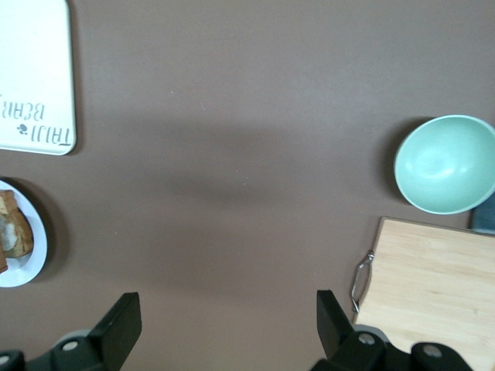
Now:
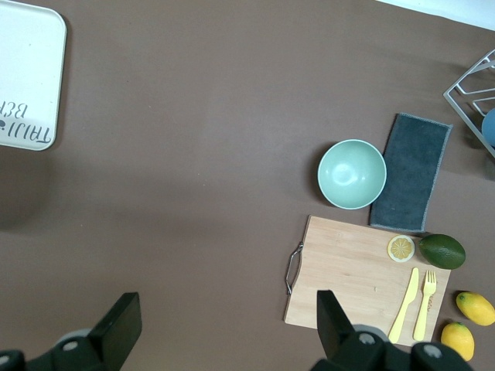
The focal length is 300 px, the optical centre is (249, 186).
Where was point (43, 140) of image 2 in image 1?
[65, 142]
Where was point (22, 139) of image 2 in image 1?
[45, 143]
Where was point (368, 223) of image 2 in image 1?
[469, 227]
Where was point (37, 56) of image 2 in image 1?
[44, 46]
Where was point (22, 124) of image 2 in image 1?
[43, 127]
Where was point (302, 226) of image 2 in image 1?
[371, 231]
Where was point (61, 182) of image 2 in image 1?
[89, 187]
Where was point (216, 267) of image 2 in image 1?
[264, 278]
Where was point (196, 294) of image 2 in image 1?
[244, 308]
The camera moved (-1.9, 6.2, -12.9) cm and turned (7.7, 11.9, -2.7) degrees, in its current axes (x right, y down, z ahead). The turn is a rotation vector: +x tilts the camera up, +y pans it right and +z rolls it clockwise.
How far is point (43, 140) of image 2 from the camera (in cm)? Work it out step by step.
Match in image 1: (65, 142)
Lens distortion: small
With the camera's turn undone = (65, 142) rotated by (-7.7, -11.9, 2.7) degrees = (-29, 167)
Shift in x = -29 - 43 = -72 px
Pixels from centre = -29 - 249 = -278 px
Depth = (focal length * move right - pixels from centre * move ahead) / shift = (300 * (-1.9) - (-278) * (-12.9)) / (-72) = (-570 - 3586.2) / (-72) = -4156.2 / (-72) = 57.7 cm
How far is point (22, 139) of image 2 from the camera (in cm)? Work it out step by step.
Match in image 1: (45, 143)
Lens distortion: small
With the camera's turn undone = (45, 143) rotated by (-7.7, -11.9, 2.7) degrees = (-57, 167)
Shift in x = -57 - 22 = -79 px
Pixels from centre = -57 - 249 = -306 px
Depth = (focal length * move right - pixels from centre * move ahead) / shift = (300 * (-1.9) - (-306) * (-12.9)) / (-79) = (-570 - 3947.4) / (-79) = -4517.4 / (-79) = 57.2 cm
